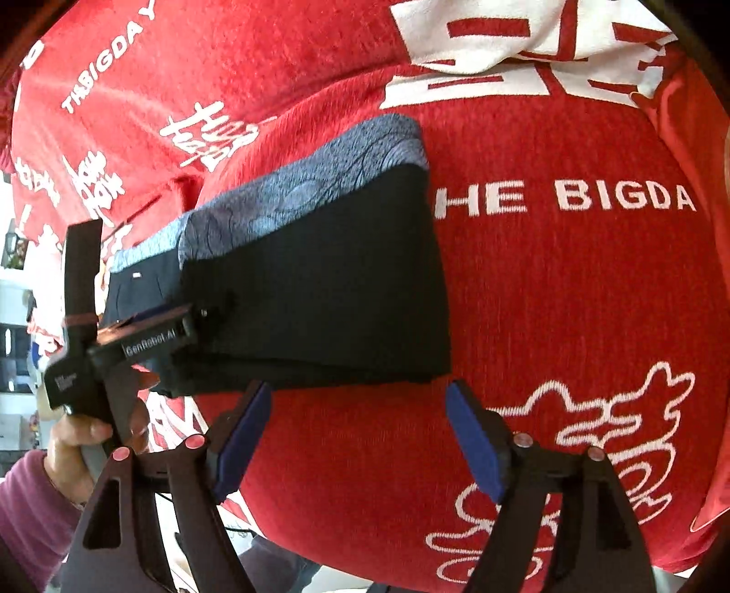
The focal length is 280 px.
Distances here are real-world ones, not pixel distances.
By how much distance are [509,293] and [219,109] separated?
0.359 metres

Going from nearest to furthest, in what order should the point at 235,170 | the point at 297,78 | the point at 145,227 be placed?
the point at 297,78 → the point at 235,170 → the point at 145,227

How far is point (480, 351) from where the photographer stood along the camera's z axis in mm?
149

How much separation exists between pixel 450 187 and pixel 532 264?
7.7cm

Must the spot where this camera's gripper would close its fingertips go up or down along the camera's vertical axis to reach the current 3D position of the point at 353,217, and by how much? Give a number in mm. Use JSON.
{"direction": "up", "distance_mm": 90}

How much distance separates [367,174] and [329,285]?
0.230 ft

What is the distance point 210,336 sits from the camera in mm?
198

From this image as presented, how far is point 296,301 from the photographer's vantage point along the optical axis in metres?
0.172

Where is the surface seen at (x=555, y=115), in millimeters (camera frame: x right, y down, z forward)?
(164, -161, 148)

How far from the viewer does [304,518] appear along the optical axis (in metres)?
0.184

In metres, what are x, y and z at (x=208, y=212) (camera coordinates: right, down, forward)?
(-0.140, -0.090, 0.226)

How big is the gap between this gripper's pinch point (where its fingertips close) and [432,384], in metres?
0.051

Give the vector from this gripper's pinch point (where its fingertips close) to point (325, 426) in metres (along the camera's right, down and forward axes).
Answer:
(-0.024, 0.044, 0.053)

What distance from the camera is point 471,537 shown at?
12.8cm

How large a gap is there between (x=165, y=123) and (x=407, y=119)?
1.166 ft

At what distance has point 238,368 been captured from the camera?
0.643 ft

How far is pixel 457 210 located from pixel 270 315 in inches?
5.60

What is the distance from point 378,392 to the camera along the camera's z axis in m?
0.171

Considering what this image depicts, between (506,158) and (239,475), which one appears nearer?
(239,475)

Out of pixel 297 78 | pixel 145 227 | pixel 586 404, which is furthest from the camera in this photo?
pixel 145 227

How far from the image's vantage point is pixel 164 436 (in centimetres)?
31.7

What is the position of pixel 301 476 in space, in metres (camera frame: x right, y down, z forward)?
(-0.044, 0.129, 0.187)

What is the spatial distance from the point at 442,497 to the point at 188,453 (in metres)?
0.148

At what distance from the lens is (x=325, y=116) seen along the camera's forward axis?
0.782 feet

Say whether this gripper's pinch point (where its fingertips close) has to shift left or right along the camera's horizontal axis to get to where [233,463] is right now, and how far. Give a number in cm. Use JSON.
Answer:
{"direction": "left", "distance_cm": 4.0}

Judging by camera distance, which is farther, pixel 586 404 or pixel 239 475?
pixel 586 404

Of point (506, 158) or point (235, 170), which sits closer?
point (506, 158)
